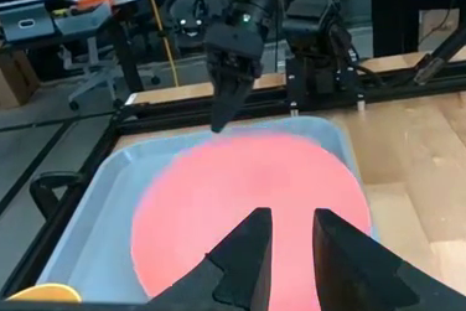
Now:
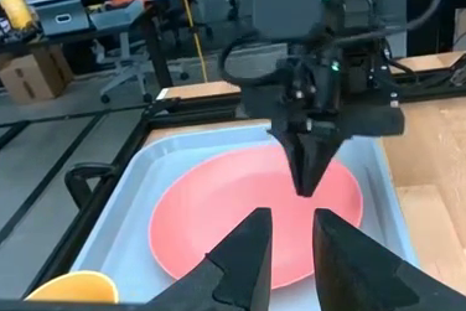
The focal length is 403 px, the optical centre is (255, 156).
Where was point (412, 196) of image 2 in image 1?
[379, 194]
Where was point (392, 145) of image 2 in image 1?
[360, 145]
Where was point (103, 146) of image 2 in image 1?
[71, 154]
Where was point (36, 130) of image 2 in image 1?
[1, 140]
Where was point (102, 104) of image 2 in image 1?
[71, 111]
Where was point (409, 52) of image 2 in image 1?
[376, 53]
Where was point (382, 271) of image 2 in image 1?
on the gripper
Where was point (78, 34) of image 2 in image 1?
[43, 39]
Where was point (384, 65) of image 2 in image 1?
[350, 66]
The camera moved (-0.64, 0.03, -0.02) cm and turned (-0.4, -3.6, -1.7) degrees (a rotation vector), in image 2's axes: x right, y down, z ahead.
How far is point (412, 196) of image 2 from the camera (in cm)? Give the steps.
Match in image 1: (379, 194)
Lens distortion: small
With the camera's turn undone = (379, 194) rotated by (0.4, 3.6, 1.7) degrees = (406, 196)
Shift in x = 406 - 412 = -6 px, too small to triangulate
Depth by eye ≈ 46.9 cm
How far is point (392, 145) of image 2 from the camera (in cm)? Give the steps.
Match in image 1: (360, 145)
Lens distortion: small
With the camera's turn undone = (360, 145) rotated by (0.4, 3.6, 1.7) degrees = (388, 146)
Shift in x = 388 - 392 = -4 px, too small to triangulate
Depth by eye ≈ 55.6 cm
